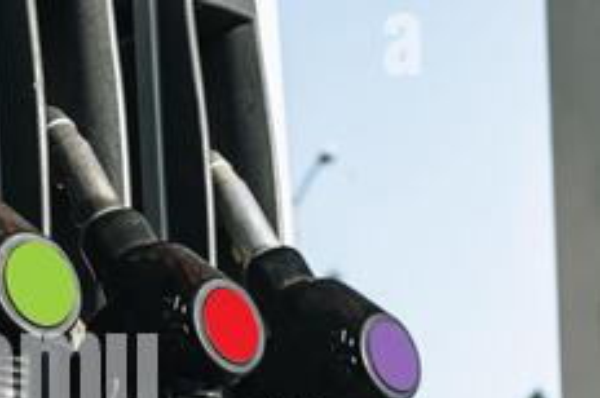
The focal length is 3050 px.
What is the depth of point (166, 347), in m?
1.58
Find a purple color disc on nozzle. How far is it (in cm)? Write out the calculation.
Location: (394, 355)
Opposite edges: (376, 319), (409, 394)
Size in the image = √((409 - 376)² + (394 - 319)²) = 82 px
Actual size ≈ 4.5 cm
Distance = focal length · actual size / size in the image = 3050 · 4.5 / 82 = 167.4 cm
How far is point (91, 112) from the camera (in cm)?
176.8
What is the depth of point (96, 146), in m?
1.76
